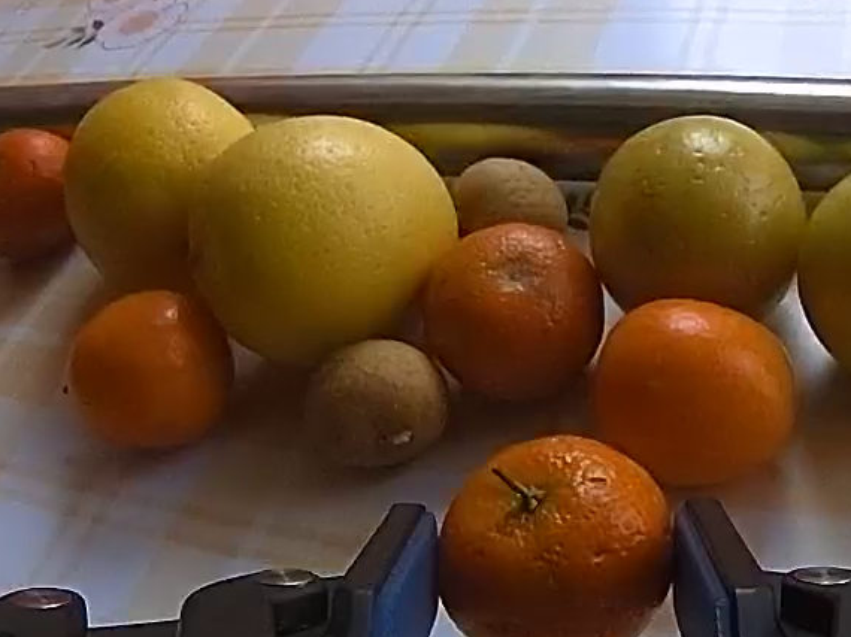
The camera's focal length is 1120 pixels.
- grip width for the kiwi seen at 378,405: 3 cm
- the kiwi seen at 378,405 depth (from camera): 22 cm
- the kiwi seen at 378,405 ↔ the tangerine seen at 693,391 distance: 6 cm
